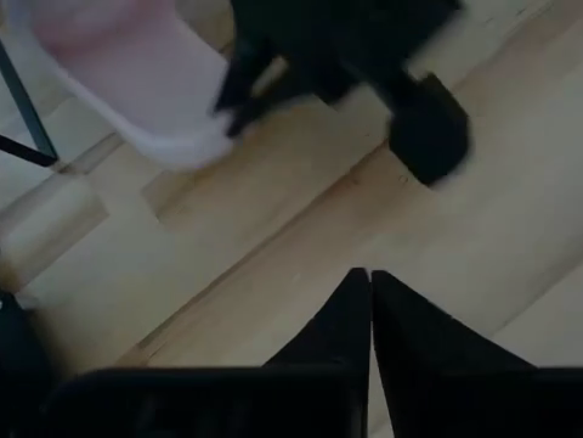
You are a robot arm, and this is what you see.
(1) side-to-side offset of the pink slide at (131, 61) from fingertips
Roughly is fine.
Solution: From here, 16 centimetres left.
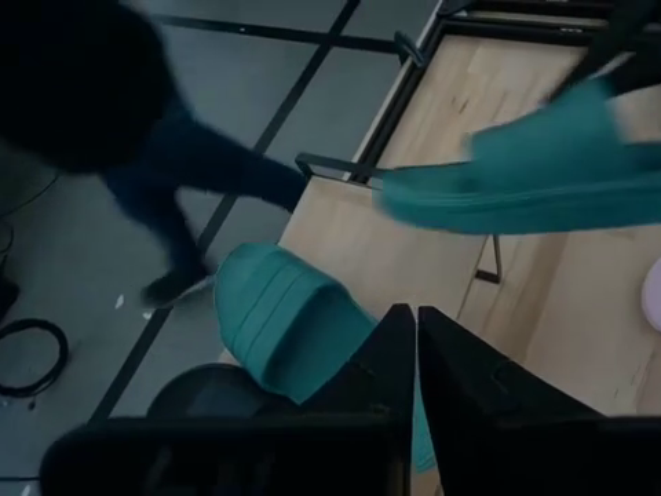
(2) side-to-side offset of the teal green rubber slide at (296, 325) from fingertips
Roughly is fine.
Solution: From here, 7 centimetres left.
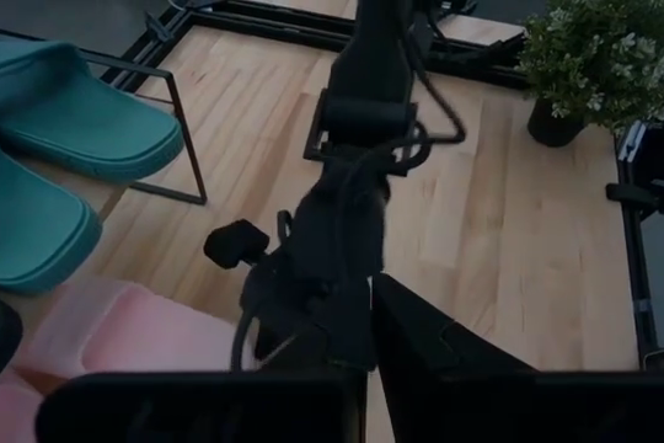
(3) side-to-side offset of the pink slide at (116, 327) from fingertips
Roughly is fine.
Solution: From here, 24 centimetres left.
